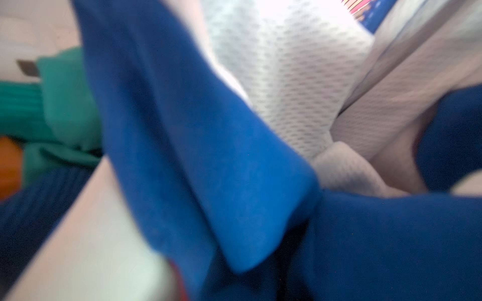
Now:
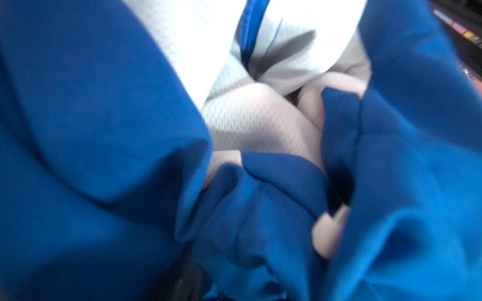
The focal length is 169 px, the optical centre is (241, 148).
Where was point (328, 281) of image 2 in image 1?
moved
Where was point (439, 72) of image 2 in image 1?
out of view
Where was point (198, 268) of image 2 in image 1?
moved
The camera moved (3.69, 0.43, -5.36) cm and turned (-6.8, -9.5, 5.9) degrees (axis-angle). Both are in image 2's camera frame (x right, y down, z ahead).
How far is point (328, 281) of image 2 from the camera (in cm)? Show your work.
In image 1: it moved, so can't triangulate
Depth ≈ 5.8 cm
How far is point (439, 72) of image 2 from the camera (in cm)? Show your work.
In image 1: out of view, so can't triangulate
Depth ≈ 6.0 cm
